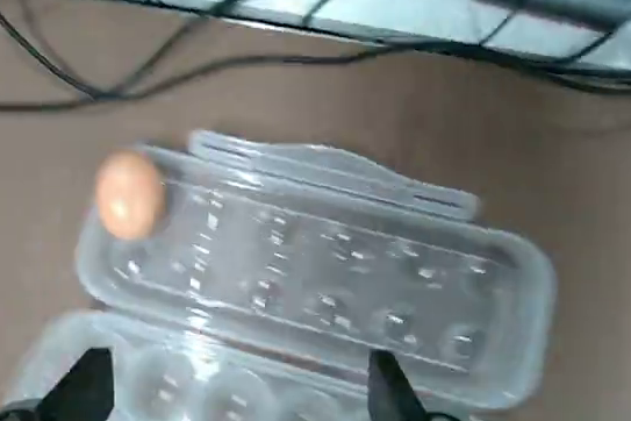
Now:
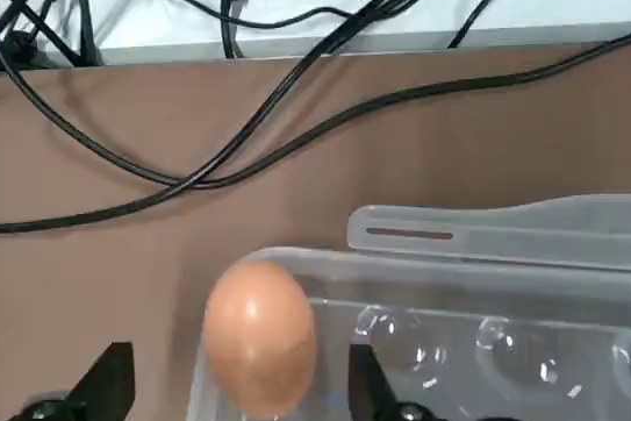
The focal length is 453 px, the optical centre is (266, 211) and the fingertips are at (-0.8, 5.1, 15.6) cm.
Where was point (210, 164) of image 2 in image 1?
[121, 84]
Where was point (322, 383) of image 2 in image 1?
[164, 227]
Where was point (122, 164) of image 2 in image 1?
[59, 74]
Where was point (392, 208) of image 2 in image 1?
[215, 134]
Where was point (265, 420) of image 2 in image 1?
[128, 243]
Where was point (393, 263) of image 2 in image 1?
[213, 166]
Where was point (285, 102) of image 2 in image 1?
[178, 47]
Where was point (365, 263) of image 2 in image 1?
[197, 163]
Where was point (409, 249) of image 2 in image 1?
[224, 159]
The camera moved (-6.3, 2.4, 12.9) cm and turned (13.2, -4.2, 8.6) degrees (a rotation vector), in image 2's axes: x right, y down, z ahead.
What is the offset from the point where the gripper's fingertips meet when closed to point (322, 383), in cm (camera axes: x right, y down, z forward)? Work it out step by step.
In image 1: (164, 227)
Lens distortion: small
Without the rotation = (164, 227) rotated by (-13.2, 4.2, -8.6) degrees = (207, 346)
Shift in x = 207 − 322 = -115 px
Pixels from centre = 207 − 266 = -59 px
Depth = (focal length × move right − pixels from centre × move ahead) / shift = (453 × (-6.3) − (-59) × 12.9) / (-115) = (-2853.9 − (-761.1)) / (-115) = -2092.8 / (-115) = 18.2 cm
Right of the camera = (x − centre x) × depth / focal length = (322 − 266) × 18.2 / 453 = 2.2 cm
Down from the camera = (y − centre y) × depth / focal length = (383 − 211) × 18.2 / 453 = 6.9 cm
Offset = (right, down, depth) − fingertips = (2.2, 6.9, 18.2) − (-0.8, 5.1, 15.6) = (3.0, 1.8, 2.6) cm
If I closed now, would that point be between the fingertips? no
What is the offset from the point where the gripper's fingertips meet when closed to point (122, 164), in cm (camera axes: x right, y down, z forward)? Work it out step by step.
In image 1: (59, 74)
Lens distortion: small
Without the rotation = (59, 74) rotated by (-13.2, 4.2, -8.6) degrees = (95, 212)
Shift in y = 212 − 164 = 48 px
Pixels from centre = 212 − 211 = 1 px
Depth = (focal length × move down − pixels from centre × move ahead) / shift = (453 × 2.4 − 1 × 12.9) / 48 = (1087.2 − 12.9) / 48 = 1074.3 / 48 = 22.4 cm
Right of the camera = (x − centre x) × depth / focal length = (122 − 266) × 22.4 / 453 = -7.1 cm
Down from the camera = (y − centre y) × depth / focal length = (164 − 211) × 22.4 / 453 = -2.3 cm
Offset = (right, down, depth) − fingertips = (-7.1, -2.3, 22.4) − (-0.8, 5.1, 15.6) = (-6.3, -7.4, 6.8) cm
If I closed now, would that point be between the fingertips? no
